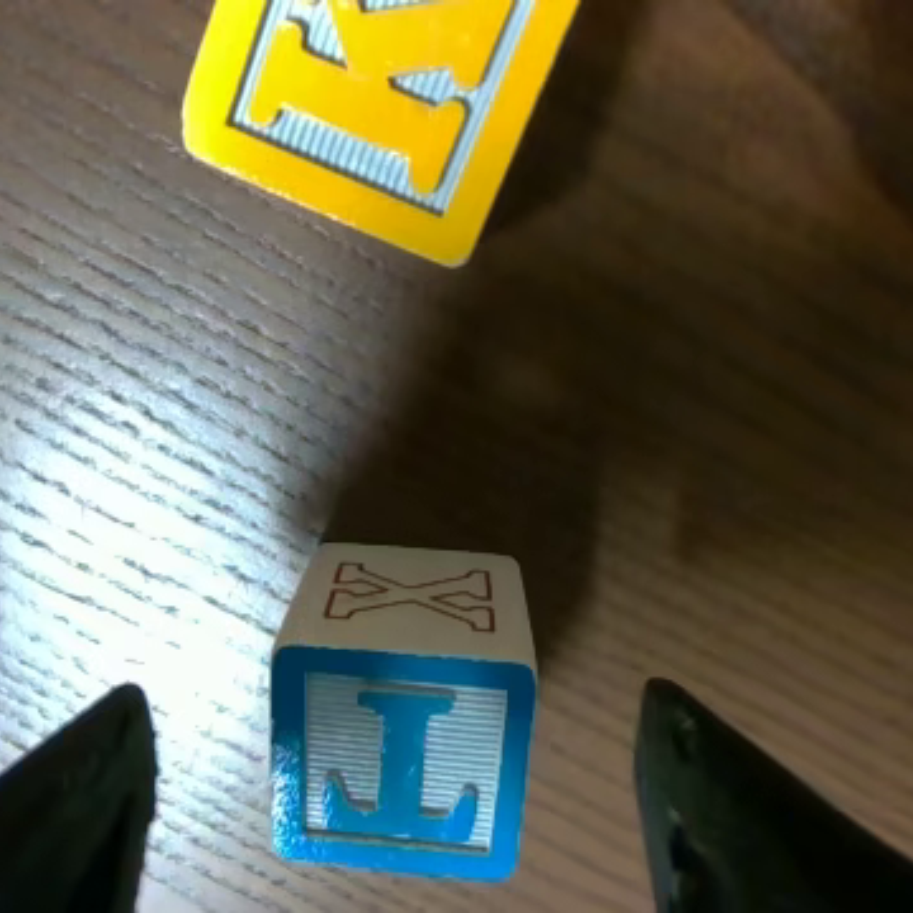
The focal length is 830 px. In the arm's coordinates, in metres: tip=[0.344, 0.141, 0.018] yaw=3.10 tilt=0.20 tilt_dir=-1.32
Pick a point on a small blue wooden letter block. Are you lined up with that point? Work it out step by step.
Small blue wooden letter block: pixel (401, 688)
Spot straight below the gripper: (378, 755)
Gap right in the image ≈ 0.003 m
Gap up in the image ≈ 0.009 m
Image right, in the arm's axes = (cos(yaw), sin(yaw)) = (cos(3.10), sin(3.10)) = (-0.999, 0.042)
Image up, in the arm's axes = (-sin(yaw), cos(yaw)) = (-0.042, -0.999)
Move = gap right × image right + gap up × image up = 0.003 × (-0.999, 0.042) + 0.009 × (-0.042, -0.999) = (-0.003, -0.009) m
Goal = tip + move = (0.344, 0.141) + (-0.003, -0.009) = (0.341, 0.132) m
Length of the move = √((-0.003)² + (-0.009)²) = 0.009 m
Lined up (within 0.02 m)? 0.009 < 0.02, so yes
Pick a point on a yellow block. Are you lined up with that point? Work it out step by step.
Yellow block: pixel (356, 97)
Spot straight below the gripper: (378, 755)
Gap right in the image ≈ -0.003 m
Gap up in the image ≈ 0.071 m
Image right, in the arm's axes = (cos(yaw), sin(yaw)) = (cos(3.10), sin(3.10)) = (-0.999, 0.042)
Image up, in the arm's axes = (-sin(yaw), cos(yaw)) = (-0.042, -0.999)
Move = gap right × image right + gap up × image up = -0.003 × (-0.999, 0.042) + 0.071 × (-0.042, -0.999) = (0.000, -0.071) m
Goal = tip + move = (0.344, 0.141) + (0.000, -0.071) = (0.344, 0.070) m
Length of the move = √(0.000² + (-0.071)²) = 0.071 m
Lined up (within 0.02 m)? 0.071 ≥ 0.02, so no
